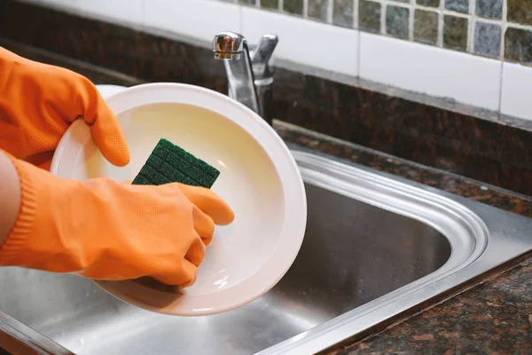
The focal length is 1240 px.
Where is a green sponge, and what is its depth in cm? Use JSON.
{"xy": [176, 168], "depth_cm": 119.2}
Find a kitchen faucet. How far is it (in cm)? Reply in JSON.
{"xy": [247, 70], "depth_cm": 146.9}
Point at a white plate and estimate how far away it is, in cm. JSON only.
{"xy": [237, 183], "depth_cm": 130.8}
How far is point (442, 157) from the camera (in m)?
1.474
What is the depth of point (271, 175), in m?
1.274
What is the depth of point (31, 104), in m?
1.200
